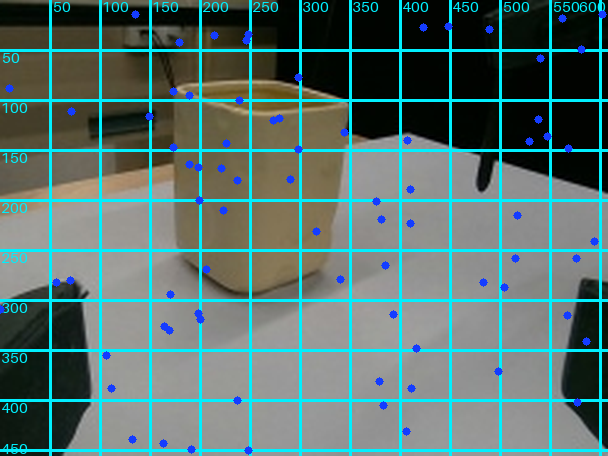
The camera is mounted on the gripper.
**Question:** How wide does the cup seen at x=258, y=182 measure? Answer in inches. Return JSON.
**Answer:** {"estimate_in": 3.8}

